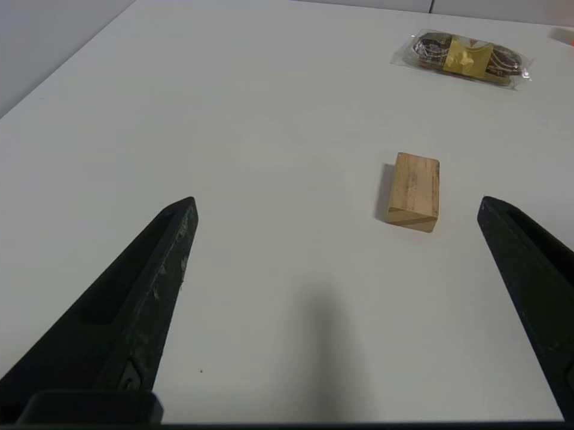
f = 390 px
Q: Does the wooden block at pixel (415, 190) measure less than 5 cm from side to side?
A: Yes
B: No
A: A
